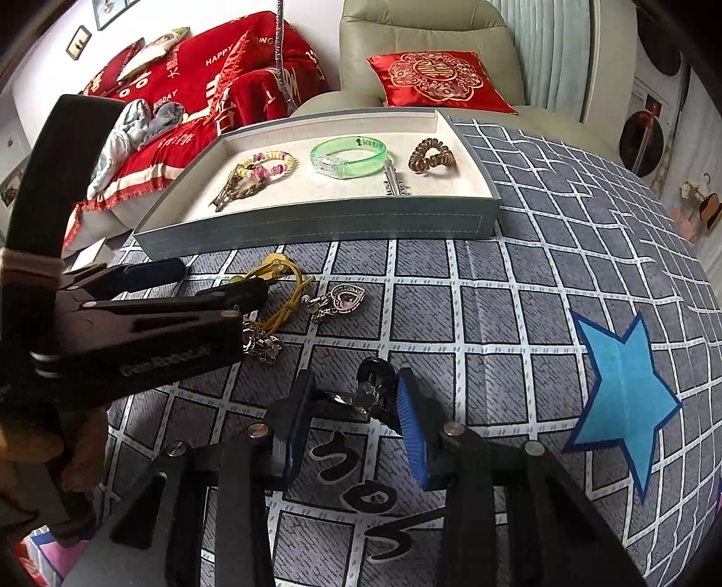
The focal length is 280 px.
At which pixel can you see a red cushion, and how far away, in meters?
[433, 79], 0.597 meters

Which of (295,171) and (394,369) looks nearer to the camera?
(394,369)

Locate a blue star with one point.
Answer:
(623, 389)

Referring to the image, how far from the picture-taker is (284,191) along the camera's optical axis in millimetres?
226

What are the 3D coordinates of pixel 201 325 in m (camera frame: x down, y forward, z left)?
(0.006, 0.088, 0.054)

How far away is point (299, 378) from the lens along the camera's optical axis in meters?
0.110

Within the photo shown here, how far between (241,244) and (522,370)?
7.87 inches

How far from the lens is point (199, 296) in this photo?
0.364 feet

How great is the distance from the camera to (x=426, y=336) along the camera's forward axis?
0.140m

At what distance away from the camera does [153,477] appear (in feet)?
0.166

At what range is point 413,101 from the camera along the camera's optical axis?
61.4 cm

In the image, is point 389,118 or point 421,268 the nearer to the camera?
point 421,268

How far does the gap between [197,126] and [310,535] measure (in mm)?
1196

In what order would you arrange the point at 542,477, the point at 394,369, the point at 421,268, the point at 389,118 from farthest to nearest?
1. the point at 389,118
2. the point at 421,268
3. the point at 394,369
4. the point at 542,477

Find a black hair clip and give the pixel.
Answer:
[371, 386]

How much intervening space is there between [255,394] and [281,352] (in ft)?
0.088

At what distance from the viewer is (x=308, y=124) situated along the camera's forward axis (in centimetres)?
28.7

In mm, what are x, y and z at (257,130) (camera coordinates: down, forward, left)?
(-230, 290, 124)

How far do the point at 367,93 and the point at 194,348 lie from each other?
1.089 metres

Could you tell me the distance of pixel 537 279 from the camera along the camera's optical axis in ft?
0.500
